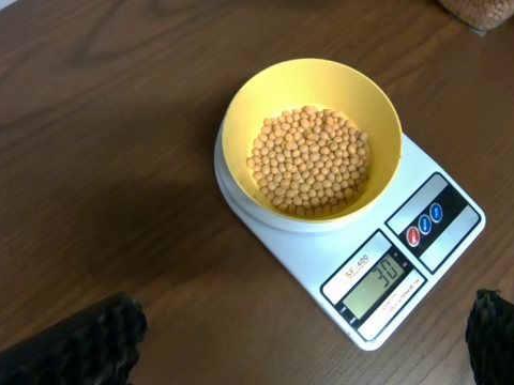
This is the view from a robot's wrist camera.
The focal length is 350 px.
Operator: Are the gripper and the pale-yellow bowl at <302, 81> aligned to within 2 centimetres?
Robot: nope
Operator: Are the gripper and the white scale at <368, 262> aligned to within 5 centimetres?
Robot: nope
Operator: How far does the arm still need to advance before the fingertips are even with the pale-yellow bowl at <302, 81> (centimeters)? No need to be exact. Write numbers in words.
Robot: twenty centimetres
